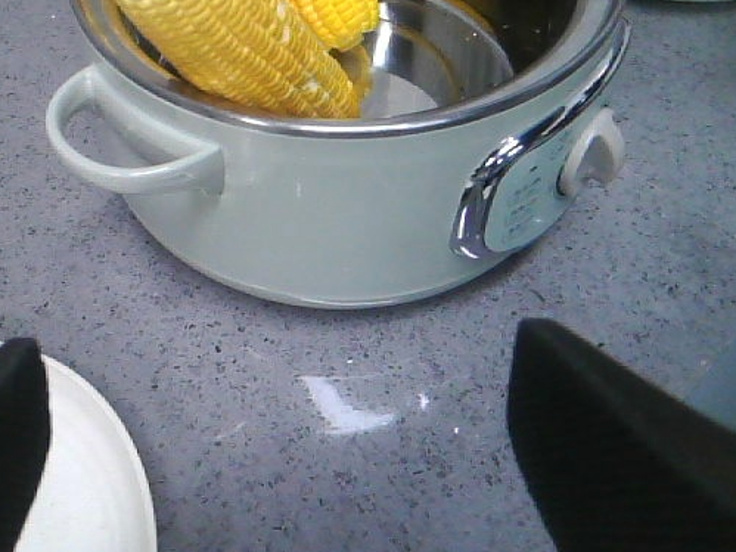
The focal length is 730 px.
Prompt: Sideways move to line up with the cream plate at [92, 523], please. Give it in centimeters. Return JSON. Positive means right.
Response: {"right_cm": -7.0}

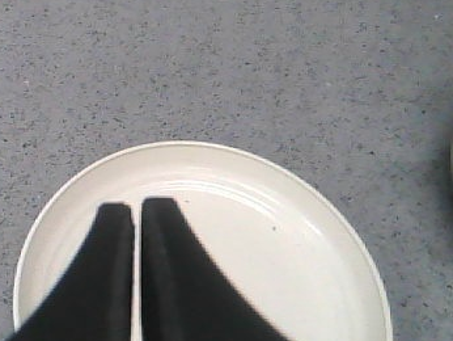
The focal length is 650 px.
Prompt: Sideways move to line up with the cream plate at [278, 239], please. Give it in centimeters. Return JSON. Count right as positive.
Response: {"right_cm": 8.8}

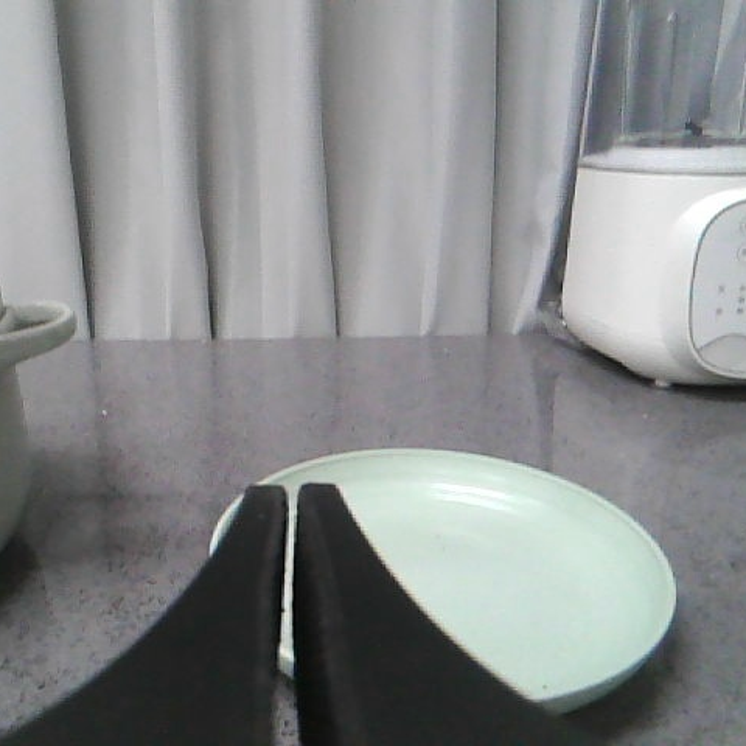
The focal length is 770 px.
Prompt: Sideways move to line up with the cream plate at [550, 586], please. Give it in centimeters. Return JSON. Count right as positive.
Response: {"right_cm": 11.5}

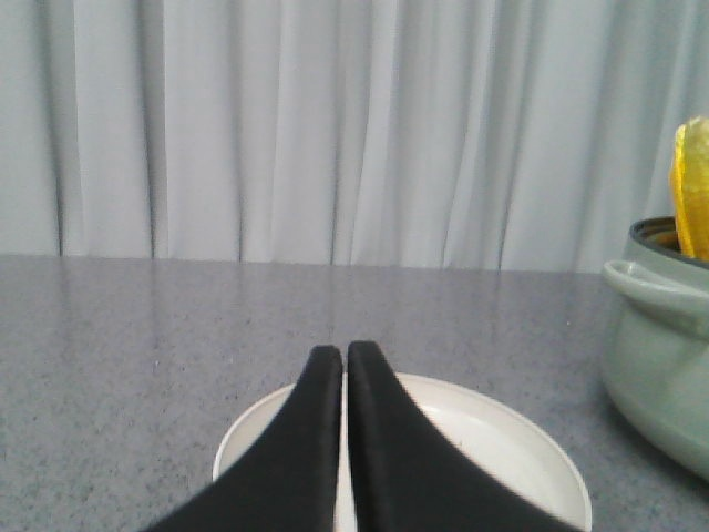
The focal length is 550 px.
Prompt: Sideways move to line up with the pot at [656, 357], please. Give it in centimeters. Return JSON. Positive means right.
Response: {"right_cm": 19.3}

